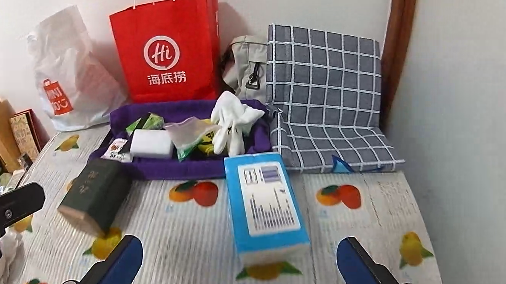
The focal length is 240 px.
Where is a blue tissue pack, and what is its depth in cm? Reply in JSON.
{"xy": [270, 231], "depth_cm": 27.4}
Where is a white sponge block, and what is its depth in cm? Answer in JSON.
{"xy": [147, 143], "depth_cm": 41.6}
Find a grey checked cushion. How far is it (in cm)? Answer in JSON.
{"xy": [323, 77], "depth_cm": 44.1}
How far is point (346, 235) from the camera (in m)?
0.324
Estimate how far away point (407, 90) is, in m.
0.509
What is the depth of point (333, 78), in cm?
44.3
